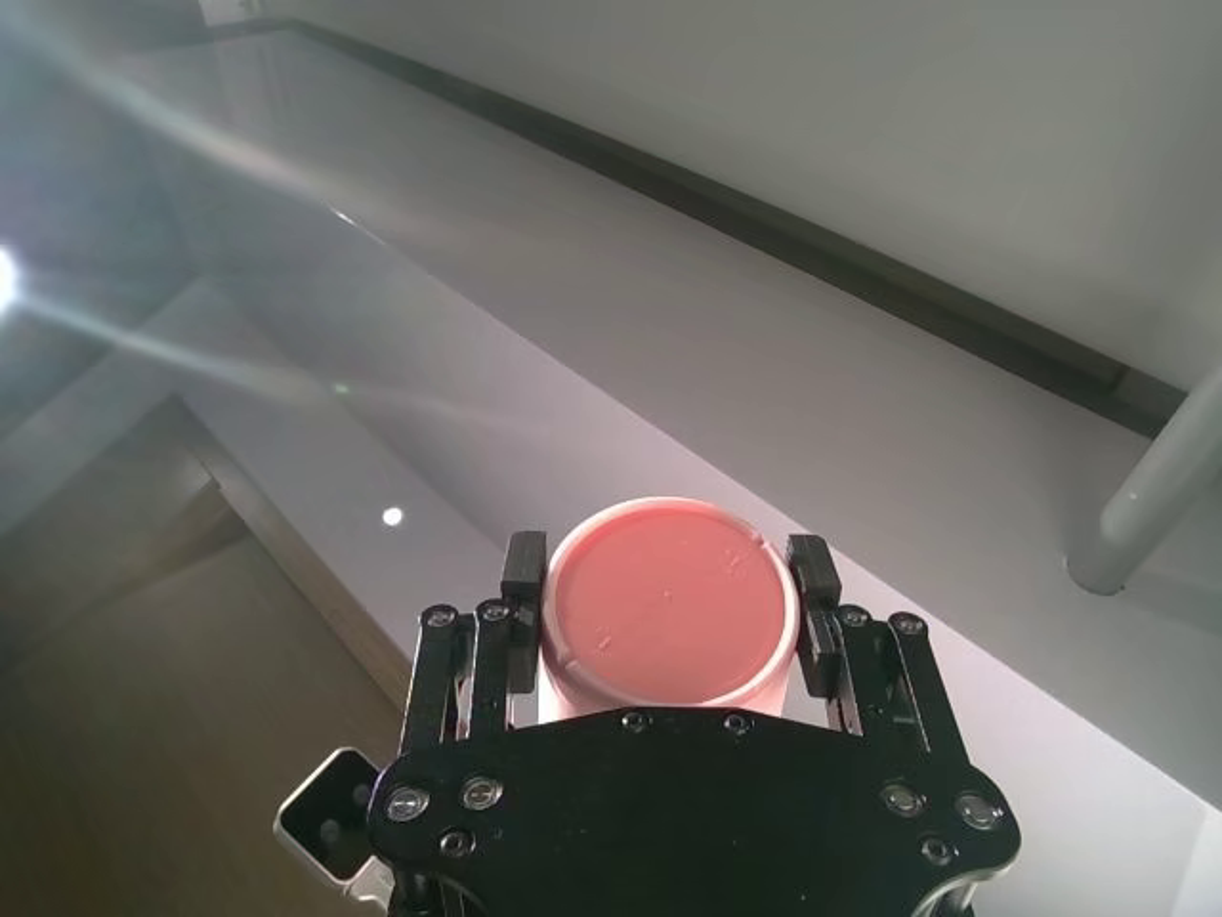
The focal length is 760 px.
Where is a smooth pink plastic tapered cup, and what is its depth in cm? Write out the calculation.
Position in the image: (669, 600)
Edge pixels: (543, 610), (797, 610)
Size in the image = 797 - 543 = 254 px
Physical size ≈ 5.3 cm
Distance from the camera = focal length × physical size / size in the image = 760 × 5.3 / 254 = 15.9 cm
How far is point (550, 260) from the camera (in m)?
1.02
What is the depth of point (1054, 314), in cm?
79.8
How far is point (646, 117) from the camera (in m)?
1.07
